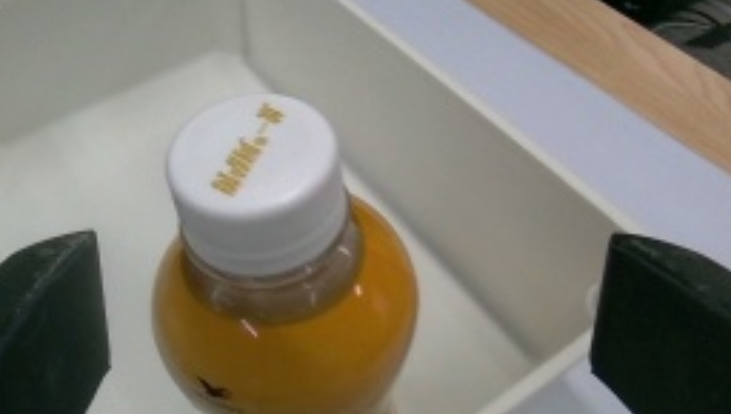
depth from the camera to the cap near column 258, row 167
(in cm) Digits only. 10.1
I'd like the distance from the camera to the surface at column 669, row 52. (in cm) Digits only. 42.1
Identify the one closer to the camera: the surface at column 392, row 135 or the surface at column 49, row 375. surface at column 49, row 375
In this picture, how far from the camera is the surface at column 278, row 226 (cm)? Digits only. 9.9
